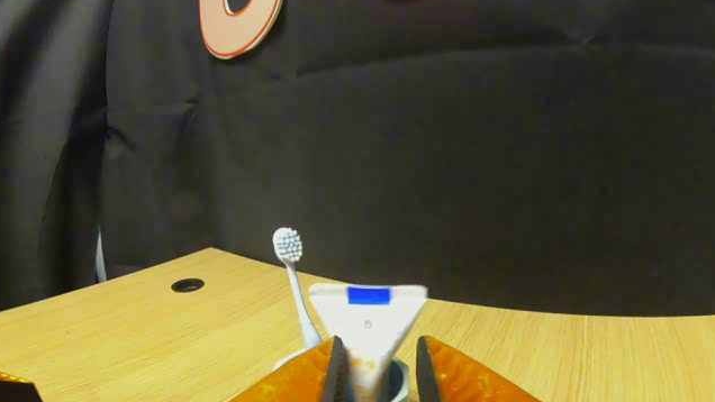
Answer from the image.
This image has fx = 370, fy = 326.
Query: Point to the tube, then give the depth in cm.
Result: (367, 323), 15.4 cm
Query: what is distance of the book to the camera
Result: no book in view
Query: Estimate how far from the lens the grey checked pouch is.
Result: not in this picture
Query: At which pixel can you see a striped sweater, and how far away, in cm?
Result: not in frame
